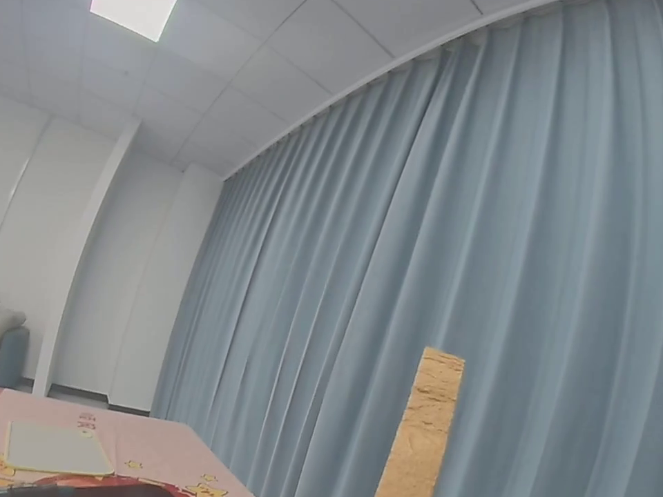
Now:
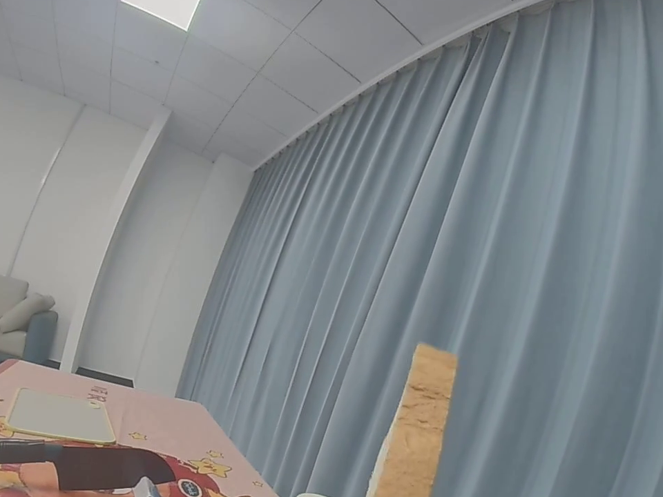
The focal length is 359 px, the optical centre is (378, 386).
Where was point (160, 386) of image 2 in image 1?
[136, 400]
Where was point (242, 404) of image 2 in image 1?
[222, 417]
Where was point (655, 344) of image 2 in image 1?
[622, 355]
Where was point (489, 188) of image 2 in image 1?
[462, 204]
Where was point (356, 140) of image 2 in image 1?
[328, 151]
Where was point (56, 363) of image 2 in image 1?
[29, 380]
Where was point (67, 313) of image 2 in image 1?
[39, 329]
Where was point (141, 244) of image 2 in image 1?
[112, 256]
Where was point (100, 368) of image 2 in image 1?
[74, 384]
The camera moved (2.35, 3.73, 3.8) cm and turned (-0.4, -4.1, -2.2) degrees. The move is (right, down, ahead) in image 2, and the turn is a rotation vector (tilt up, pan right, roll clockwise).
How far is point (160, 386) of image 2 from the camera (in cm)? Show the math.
Same point in image 1: (136, 400)
Lens distortion: too large to triangulate
Depth by eye ≈ 362.1 cm
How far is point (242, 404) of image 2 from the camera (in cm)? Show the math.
Same point in image 1: (222, 417)
Lens distortion: too large to triangulate
Depth by eye ≈ 211.7 cm
